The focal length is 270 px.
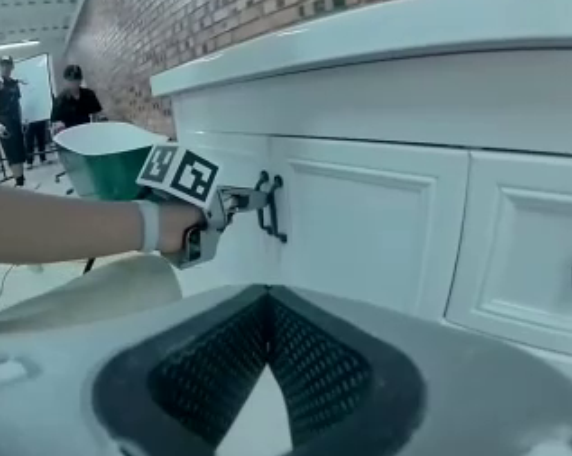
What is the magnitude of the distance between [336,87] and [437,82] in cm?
12.4

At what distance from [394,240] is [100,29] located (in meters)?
3.448

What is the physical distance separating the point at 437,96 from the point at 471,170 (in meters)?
0.083

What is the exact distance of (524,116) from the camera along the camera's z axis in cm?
19.2

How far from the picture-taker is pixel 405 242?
13.32 inches

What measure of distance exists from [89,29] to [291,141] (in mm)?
3917

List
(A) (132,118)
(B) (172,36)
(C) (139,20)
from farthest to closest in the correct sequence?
(A) (132,118) > (C) (139,20) > (B) (172,36)

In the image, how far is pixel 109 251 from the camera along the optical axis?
11.43 inches

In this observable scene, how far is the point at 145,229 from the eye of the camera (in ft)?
1.008

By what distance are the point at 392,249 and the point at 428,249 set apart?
0.158 feet

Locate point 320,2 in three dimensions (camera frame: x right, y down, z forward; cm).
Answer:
(12.1, -69.2, 66.2)

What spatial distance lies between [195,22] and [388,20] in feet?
4.327

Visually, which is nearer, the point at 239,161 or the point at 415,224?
the point at 415,224

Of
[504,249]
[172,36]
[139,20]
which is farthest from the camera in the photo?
[139,20]

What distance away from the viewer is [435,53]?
208 mm

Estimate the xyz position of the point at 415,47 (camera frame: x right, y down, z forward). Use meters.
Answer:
(0.121, -0.153, 0.197)

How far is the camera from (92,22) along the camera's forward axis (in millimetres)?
2172

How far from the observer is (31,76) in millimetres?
2230

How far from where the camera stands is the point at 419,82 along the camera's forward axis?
0.788ft

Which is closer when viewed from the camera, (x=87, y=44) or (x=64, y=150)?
(x=64, y=150)

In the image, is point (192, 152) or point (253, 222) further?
point (253, 222)

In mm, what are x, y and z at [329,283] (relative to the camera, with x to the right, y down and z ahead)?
(71, 94, 467)

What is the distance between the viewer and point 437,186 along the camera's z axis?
28.0cm
